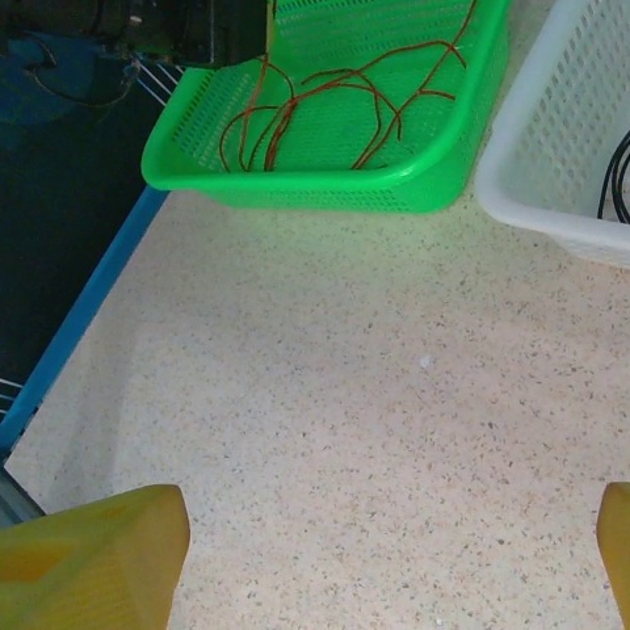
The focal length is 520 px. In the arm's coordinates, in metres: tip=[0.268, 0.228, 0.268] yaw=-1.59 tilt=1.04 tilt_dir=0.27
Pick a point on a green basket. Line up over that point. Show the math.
Green basket: at (418, 173)
Going straight down, the gripper lands at: (586, 576)
Error right in the picture ≈ -0.053 m
Error up in the picture ≈ 0.248 m
Picture right, in the arm's axes = (cos(yaw), sin(yaw)) = (cos(-1.59), sin(-1.59)) = (-0.019, -1.000)
Picture up, in the arm's axes = (-sin(yaw), cos(yaw)) = (1.000, -0.019)
Move = error right × picture right + error up × picture up = -0.053 × (-0.019, -1.000) + 0.248 × (1.000, -0.019) = (0.249, 0.048) m
Target = tip + move = (0.268, 0.228) + (0.249, 0.048) = (0.517, 0.276) m
Length of the move = √(0.249² + 0.048²) = 0.254 m
Lined up before the move (within 0.02 m)? 0.254 ≥ 0.02, so no
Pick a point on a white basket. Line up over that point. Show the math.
White basket: at (608, 58)
Going straight down, the gripper lands at: (586, 576)
Error right in the picture ≈ 0.087 m
Error up in the picture ≈ 0.331 m
Picture right, in the arm's axes = (cos(yaw), sin(yaw)) = (cos(-1.59), sin(-1.59)) = (-0.019, -1.000)
Picture up, in the arm's axes = (-sin(yaw), cos(yaw)) = (1.000, -0.019)
Move = error right × picture right + error up × picture up = 0.087 × (-0.019, -1.000) + 0.331 × (1.000, -0.019) = (0.329, -0.093) m
Target = tip + move = (0.268, 0.228) + (0.329, -0.093) = (0.597, 0.135) m
Length of the move = √(0.329² + (-0.093)²) = 0.342 m
Lined up before the move (within 0.02 m)? 0.342 ≥ 0.02, so no
